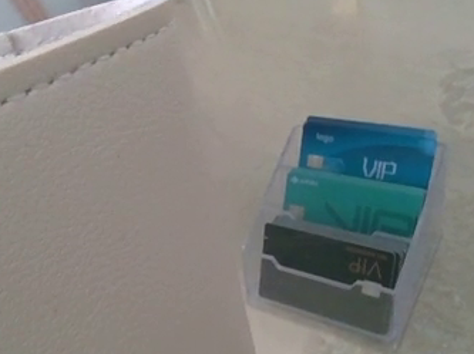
Input: The blue credit card at (370, 151) width?
Output: about 3.7 cm
Input: What's the biggest dimension of the blue credit card at (370, 151)?
Output: about 8.4 cm
Input: Measure how far the blue credit card at (370, 151) and the card holder at (285, 279) are from each other.
Output: about 10.0 cm
